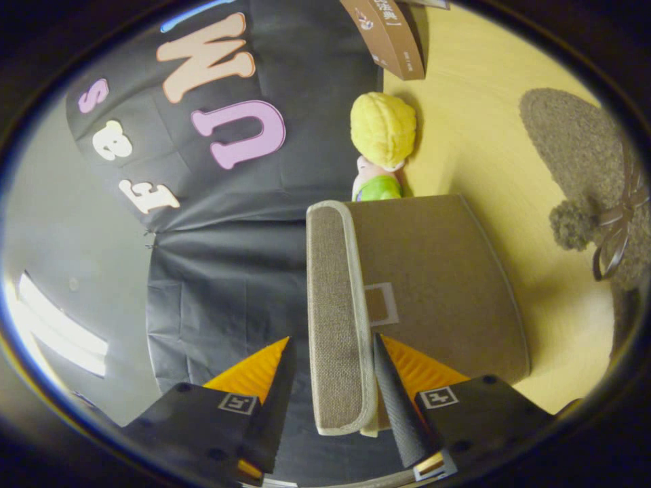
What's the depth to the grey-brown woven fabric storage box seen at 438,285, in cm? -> 16.0 centimetres.
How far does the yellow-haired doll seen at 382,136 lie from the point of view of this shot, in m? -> 0.308 metres.
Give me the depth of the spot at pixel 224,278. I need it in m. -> 0.927 metres.
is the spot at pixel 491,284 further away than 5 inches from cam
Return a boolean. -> True
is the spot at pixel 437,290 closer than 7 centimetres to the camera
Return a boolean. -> False
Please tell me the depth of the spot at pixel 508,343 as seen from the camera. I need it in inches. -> 4.9 inches.
